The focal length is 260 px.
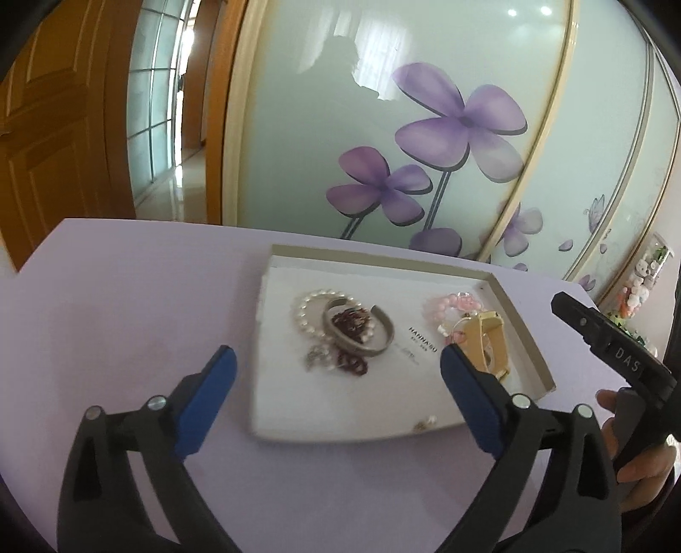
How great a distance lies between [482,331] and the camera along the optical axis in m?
0.251

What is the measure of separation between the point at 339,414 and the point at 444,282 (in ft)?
0.720

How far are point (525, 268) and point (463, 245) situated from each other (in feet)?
1.528

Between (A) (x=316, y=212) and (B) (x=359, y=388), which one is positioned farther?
(A) (x=316, y=212)

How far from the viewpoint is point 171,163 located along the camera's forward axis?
6.722 feet

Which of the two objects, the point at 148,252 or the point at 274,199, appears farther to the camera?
the point at 274,199

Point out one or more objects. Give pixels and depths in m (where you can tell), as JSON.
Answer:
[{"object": "shallow white cardboard tray", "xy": [522, 323], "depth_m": 0.263}, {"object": "pink bead bracelet", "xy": [453, 304]}, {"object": "white pearl bracelet", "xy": [312, 312]}]

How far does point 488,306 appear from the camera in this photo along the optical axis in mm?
307

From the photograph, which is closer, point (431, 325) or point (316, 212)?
point (431, 325)

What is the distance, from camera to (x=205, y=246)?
276 mm

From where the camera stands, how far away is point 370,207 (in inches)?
26.87

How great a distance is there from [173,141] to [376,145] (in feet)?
7.953

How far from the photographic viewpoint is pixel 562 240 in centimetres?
87.7

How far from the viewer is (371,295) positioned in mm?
274

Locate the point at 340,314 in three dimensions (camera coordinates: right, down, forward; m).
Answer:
(0.001, 0.032, 0.229)

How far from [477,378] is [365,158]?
23.75 inches

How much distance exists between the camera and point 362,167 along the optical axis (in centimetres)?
60.4

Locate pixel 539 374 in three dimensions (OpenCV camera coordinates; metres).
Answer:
(0.229, 0.111, 0.219)
